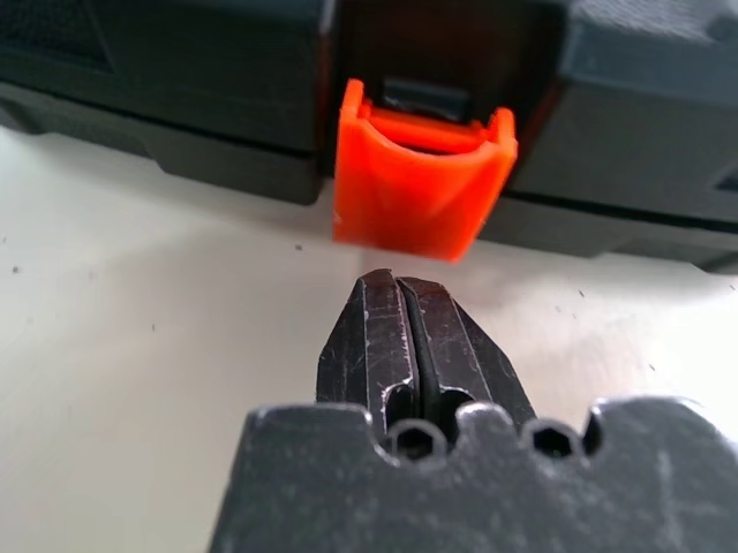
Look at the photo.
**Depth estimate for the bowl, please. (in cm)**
Not in this picture.

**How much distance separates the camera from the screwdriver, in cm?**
Not in frame.

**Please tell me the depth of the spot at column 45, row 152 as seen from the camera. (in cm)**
12.0 cm.

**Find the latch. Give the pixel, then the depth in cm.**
column 420, row 184, 7.8 cm

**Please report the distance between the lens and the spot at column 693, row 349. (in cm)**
11.8 cm.

